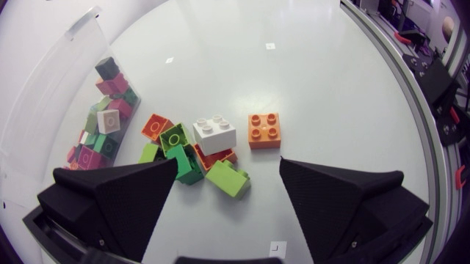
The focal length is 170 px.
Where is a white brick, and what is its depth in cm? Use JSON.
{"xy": [214, 131], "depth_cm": 14.3}
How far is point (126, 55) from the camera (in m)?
0.405
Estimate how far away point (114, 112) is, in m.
0.204
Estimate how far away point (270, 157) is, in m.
0.163
